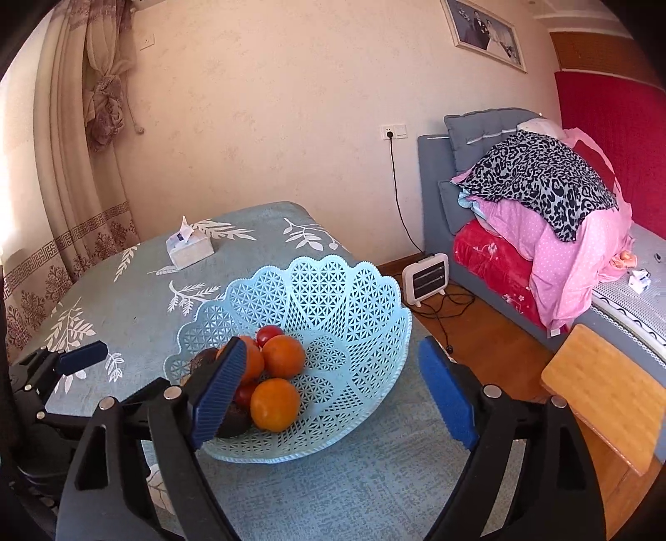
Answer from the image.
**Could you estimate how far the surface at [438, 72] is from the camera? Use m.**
about 1.21m

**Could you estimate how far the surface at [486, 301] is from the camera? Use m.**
about 1.23m

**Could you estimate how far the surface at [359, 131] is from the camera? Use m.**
about 1.27m

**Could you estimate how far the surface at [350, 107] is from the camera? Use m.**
about 1.20m

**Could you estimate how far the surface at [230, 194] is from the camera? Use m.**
about 1.20m

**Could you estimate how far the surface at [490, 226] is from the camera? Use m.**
about 1.13m

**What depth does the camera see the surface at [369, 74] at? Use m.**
about 1.13m

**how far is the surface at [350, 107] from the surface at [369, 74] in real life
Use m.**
about 0.26m

